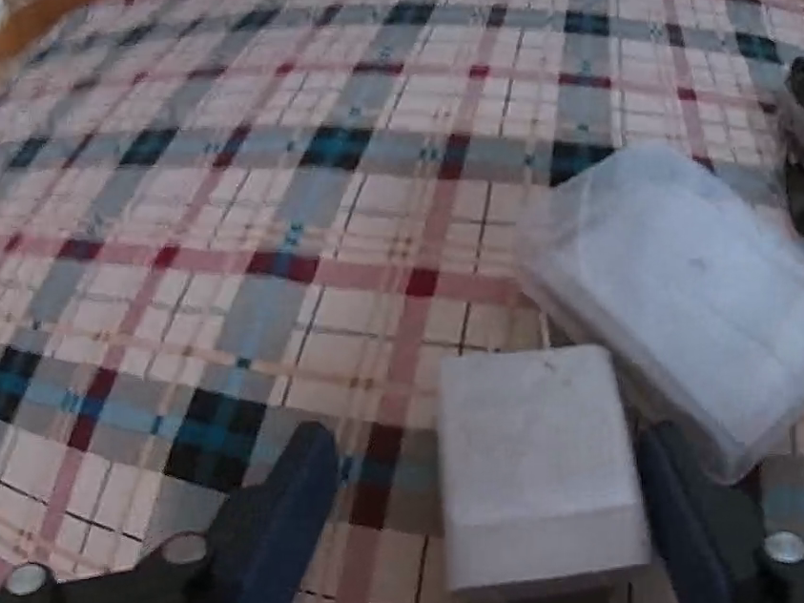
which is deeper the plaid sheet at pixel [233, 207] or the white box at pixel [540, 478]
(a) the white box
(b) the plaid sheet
b
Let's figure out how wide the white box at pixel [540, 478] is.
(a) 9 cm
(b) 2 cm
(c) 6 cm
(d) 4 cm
d
